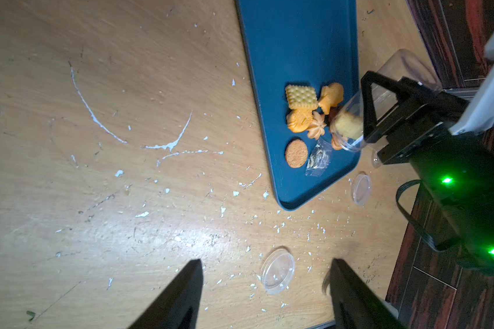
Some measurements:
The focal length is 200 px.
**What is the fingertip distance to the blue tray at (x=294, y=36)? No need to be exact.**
28 cm

